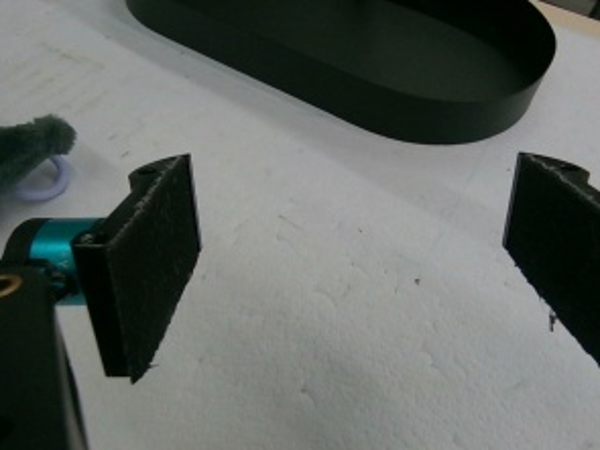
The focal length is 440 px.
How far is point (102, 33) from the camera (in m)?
0.28
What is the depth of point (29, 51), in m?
0.26
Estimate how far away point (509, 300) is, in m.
0.18
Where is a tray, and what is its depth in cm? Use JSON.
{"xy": [407, 45], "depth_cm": 28.6}
